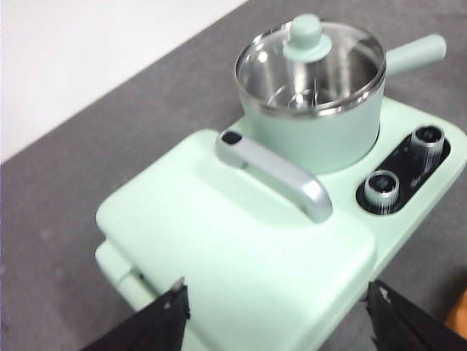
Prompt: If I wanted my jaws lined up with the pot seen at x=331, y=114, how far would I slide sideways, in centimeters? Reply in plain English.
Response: The sideways correction needed to align the end effector with the pot seen at x=331, y=114 is 5.0 centimeters right.

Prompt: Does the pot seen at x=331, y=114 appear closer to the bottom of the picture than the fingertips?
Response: No.

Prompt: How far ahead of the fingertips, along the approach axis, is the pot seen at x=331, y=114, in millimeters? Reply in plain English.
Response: To be level with the pot seen at x=331, y=114, the gripper must still advance 254 millimeters.

